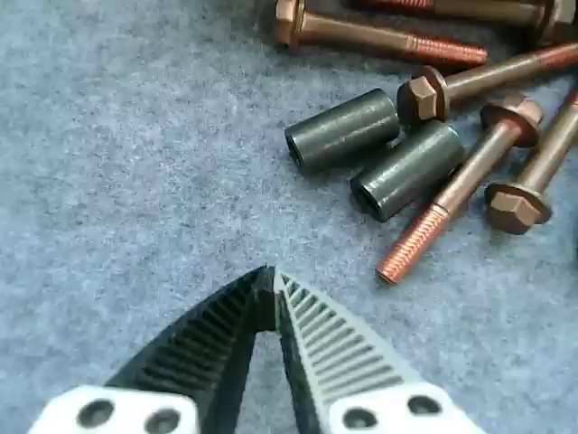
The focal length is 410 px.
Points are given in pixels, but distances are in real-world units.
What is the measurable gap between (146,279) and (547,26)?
160 mm

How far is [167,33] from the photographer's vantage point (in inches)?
5.60

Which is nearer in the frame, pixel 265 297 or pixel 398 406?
pixel 398 406

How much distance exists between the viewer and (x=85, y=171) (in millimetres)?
136

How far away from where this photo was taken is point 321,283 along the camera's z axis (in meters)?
0.135

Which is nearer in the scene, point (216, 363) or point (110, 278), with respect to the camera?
point (216, 363)

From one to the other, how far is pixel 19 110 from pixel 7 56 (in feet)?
0.067

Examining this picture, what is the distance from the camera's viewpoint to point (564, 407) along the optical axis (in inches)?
5.26

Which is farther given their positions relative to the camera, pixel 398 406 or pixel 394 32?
pixel 394 32

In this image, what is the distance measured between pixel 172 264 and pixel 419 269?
0.082 metres

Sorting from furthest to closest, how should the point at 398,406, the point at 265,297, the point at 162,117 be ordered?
1. the point at 162,117
2. the point at 265,297
3. the point at 398,406

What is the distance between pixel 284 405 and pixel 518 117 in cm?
11.8

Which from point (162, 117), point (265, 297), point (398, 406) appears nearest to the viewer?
point (398, 406)

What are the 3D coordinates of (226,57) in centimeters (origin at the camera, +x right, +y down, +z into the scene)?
(-2.2, -5.5, 14.2)

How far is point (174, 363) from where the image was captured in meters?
0.087

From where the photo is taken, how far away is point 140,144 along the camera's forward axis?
13.8 centimetres

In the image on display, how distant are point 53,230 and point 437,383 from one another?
0.135 meters

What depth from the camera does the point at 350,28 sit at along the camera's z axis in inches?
5.39

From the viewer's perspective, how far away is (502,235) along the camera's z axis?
13.9 cm

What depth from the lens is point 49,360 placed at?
129 mm

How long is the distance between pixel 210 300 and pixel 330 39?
0.094 meters

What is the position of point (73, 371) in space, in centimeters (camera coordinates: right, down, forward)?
(-6.8, 4.9, 12.9)

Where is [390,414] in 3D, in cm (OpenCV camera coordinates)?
(1.8, 3.5, 7.2)
